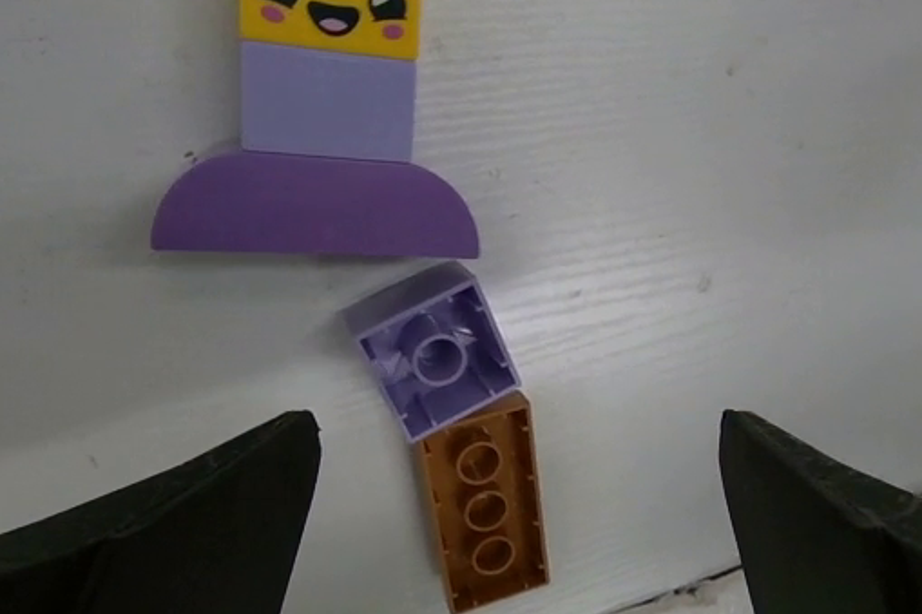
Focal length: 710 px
### Answer right or left: where is the dark purple half-round near (316, 205) relative to the small brown lego near (486, 511) in the photo?
Left.

### Looking from the pale purple lego near (432, 352) in the image, is the small brown lego near (486, 511) up or down?
Down.

### The small brown lego near (486, 511) is staying where it is; to get the dark purple half-round near (316, 205) there, must it go farther from the camera or closer to it?
Farther.

### For the pale purple lego near (432, 352) to reach the location of the dark purple half-round near (316, 205), what distances along the camera's left/right, up/down and forward/back are needed?
Left 1.7 centimeters, up 2.9 centimeters and back 3.3 centimeters.

